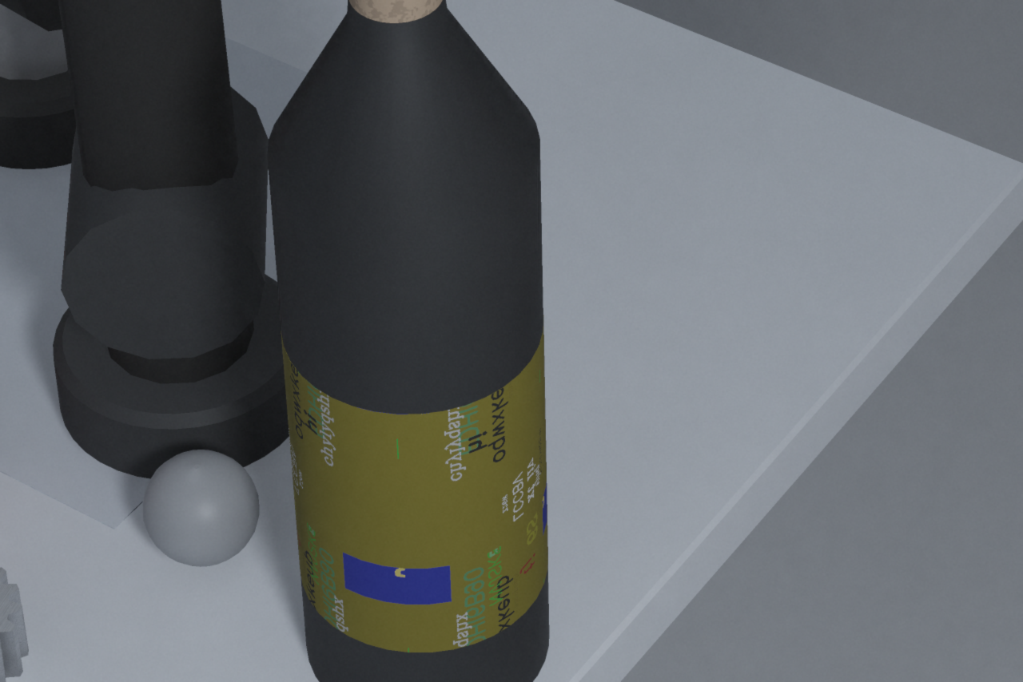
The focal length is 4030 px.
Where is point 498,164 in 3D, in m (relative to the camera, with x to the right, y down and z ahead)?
(-0.004, -0.056, 1.273)

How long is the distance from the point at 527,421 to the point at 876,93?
4.850 feet

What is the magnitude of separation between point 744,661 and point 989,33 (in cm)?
62.7

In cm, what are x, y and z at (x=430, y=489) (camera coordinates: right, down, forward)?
(-2.7, 4.9, 134.2)

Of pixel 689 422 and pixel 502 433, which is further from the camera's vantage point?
pixel 689 422

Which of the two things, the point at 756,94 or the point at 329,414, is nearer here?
the point at 329,414

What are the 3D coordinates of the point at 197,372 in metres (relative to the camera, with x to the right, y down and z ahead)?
(-0.117, 0.012, 1.502)

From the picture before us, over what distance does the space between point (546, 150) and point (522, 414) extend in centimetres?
32.5

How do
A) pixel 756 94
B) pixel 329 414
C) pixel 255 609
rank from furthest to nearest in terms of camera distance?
pixel 756 94
pixel 255 609
pixel 329 414

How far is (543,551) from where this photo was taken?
1409 millimetres

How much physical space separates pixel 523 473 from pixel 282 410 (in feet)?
0.579

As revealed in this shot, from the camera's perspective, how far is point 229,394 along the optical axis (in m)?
1.499

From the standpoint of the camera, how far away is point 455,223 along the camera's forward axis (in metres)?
1.267

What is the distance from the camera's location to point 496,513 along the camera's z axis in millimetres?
1363

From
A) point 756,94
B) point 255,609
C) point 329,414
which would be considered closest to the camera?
point 329,414

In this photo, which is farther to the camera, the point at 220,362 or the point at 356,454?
the point at 220,362

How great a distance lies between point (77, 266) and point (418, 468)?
18.2 centimetres

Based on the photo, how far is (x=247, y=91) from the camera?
1684mm

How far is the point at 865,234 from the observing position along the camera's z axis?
1612mm

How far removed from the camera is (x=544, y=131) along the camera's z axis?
1.662 meters

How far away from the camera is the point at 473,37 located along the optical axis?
1.709m

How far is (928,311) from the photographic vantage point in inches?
63.13

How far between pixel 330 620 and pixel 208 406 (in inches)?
4.93
